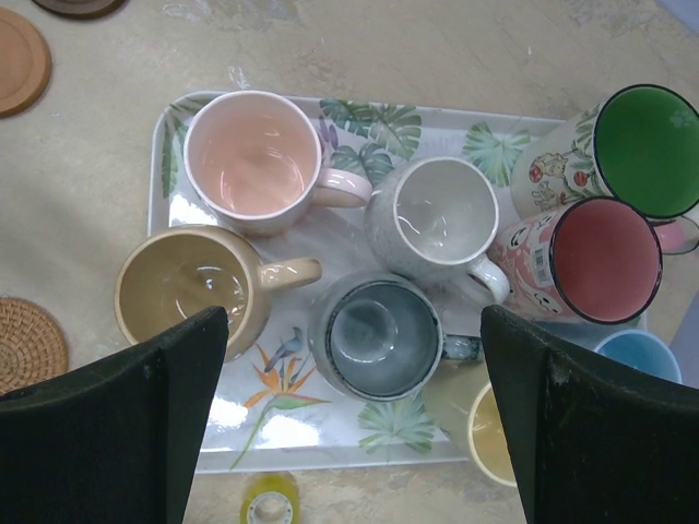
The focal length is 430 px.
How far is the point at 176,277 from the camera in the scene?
0.32 meters

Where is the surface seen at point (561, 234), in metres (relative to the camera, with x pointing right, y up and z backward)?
(0.167, 0.027, -0.347)

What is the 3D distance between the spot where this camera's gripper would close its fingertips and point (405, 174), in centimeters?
16.9

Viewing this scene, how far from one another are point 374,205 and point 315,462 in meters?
0.21

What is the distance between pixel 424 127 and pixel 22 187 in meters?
0.34

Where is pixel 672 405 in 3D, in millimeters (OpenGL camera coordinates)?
(46, -20, -62)

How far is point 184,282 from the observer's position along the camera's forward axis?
0.33 meters

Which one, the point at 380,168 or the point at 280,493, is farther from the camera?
the point at 380,168

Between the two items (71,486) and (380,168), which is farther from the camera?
(380,168)

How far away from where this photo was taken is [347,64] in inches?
15.43

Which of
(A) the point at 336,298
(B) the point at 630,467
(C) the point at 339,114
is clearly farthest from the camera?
(C) the point at 339,114

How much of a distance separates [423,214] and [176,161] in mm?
214

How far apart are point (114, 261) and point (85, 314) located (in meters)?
0.05

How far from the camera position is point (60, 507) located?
0.07 m

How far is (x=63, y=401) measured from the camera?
70mm

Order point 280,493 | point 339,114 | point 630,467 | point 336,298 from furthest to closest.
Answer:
point 339,114 → point 280,493 → point 336,298 → point 630,467

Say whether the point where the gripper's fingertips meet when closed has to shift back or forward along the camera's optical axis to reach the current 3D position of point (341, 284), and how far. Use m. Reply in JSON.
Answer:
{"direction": "forward", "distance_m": 0.158}

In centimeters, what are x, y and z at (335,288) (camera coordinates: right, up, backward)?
(-1.5, -1.5, -30.6)

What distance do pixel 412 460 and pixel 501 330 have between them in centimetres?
27.3

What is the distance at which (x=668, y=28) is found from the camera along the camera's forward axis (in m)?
0.46

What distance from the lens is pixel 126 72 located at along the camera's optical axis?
0.36m

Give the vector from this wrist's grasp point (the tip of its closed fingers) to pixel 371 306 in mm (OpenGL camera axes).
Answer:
(14, -16, -211)

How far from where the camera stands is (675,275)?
43.8 centimetres

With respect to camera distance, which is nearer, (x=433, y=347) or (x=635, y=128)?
(x=433, y=347)

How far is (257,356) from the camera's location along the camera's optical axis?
355 mm

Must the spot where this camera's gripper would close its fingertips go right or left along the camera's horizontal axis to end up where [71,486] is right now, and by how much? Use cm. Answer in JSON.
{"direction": "left", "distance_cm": 4.6}

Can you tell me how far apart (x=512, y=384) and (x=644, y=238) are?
24.1 cm
